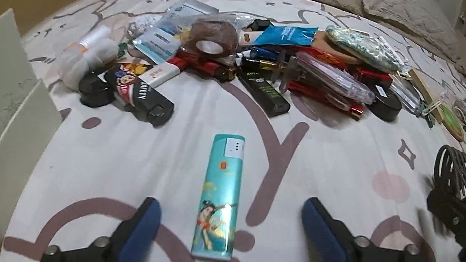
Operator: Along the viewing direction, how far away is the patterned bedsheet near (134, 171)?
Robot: 12.0 cm
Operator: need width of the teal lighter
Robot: 2.1 cm
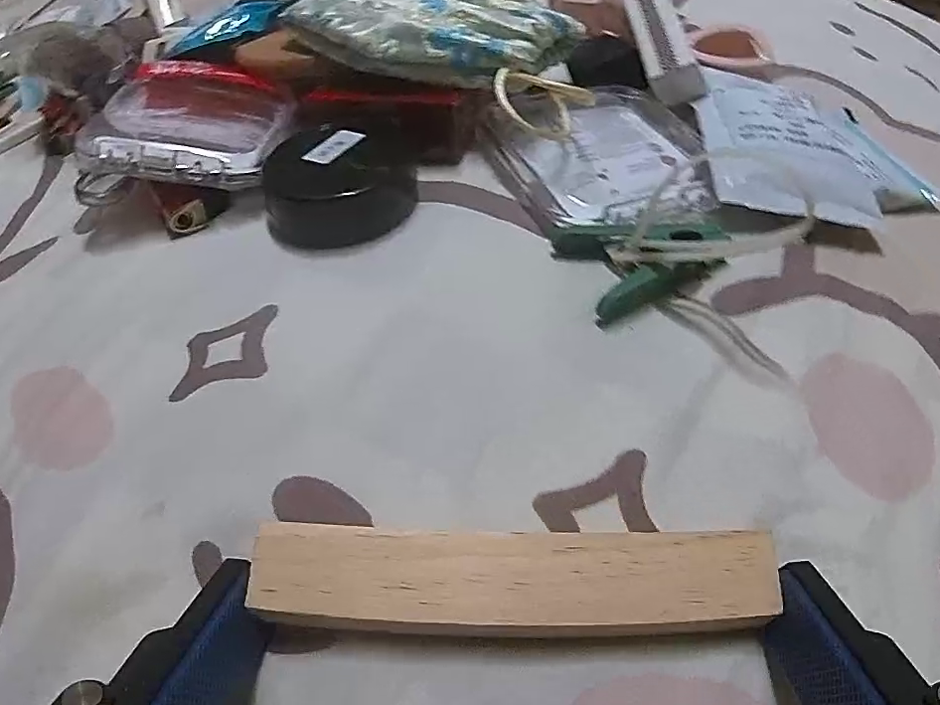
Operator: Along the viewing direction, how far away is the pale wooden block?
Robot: 10.3 cm
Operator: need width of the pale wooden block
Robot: 1.8 cm
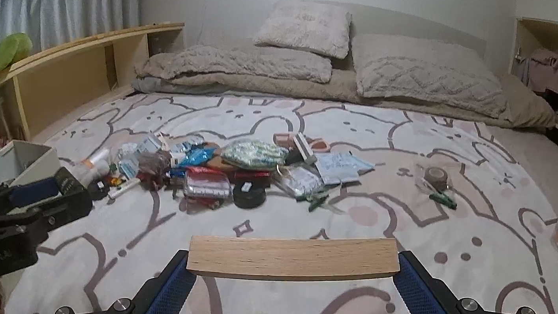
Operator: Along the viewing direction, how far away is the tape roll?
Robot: 39.4 cm
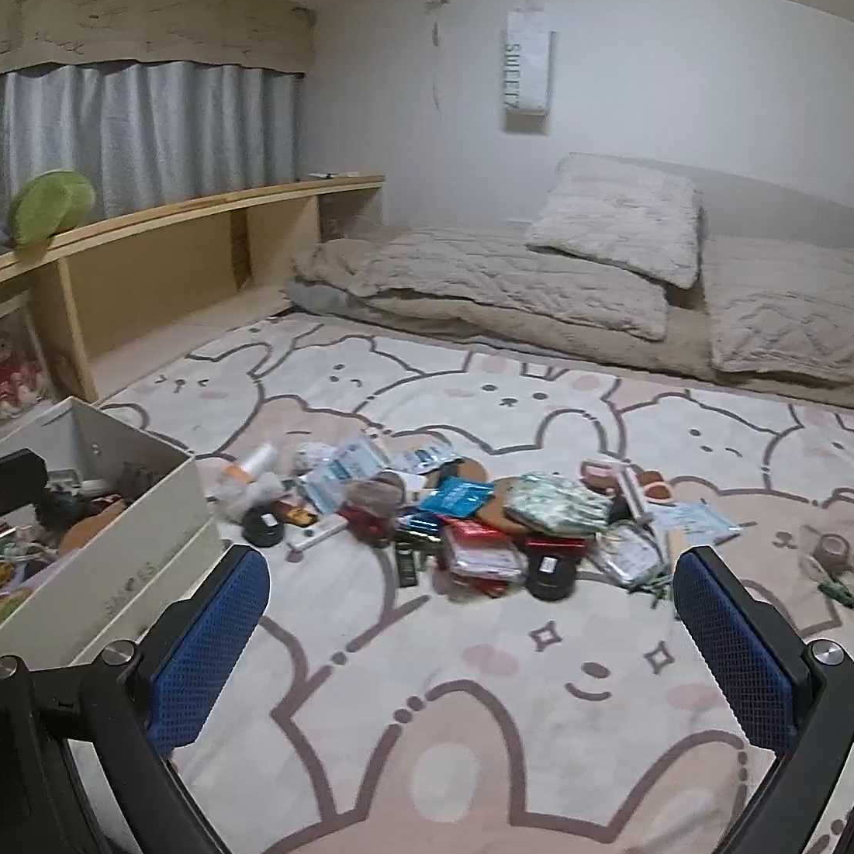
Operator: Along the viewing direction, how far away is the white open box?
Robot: 32.7 cm
